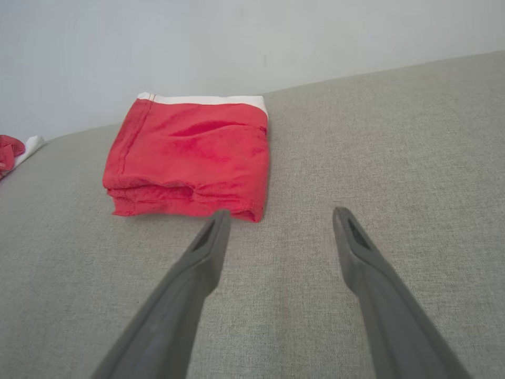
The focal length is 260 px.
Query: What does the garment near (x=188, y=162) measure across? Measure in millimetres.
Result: I'd estimate 166 mm.
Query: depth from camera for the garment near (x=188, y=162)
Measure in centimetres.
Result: Depth: 23.9 cm.
